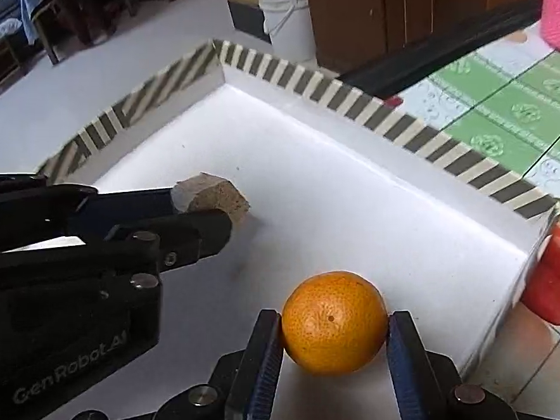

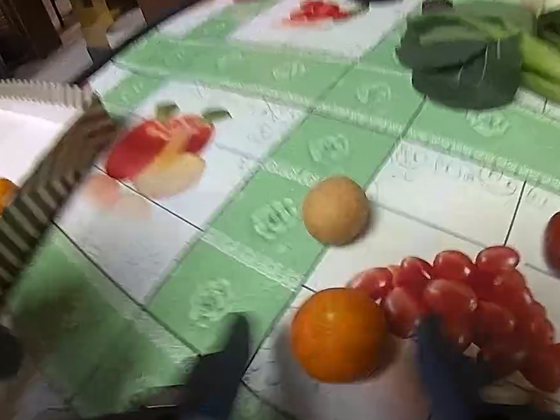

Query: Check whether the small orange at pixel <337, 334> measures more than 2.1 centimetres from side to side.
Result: Yep
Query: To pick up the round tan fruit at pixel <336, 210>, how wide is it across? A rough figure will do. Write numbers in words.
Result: Three centimetres
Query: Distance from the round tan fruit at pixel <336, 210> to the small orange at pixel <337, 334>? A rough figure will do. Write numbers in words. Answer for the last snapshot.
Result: Five centimetres
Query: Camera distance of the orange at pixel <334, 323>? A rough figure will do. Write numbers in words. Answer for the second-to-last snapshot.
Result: Eleven centimetres
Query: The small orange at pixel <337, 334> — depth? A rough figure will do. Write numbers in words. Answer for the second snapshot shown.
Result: Eleven centimetres
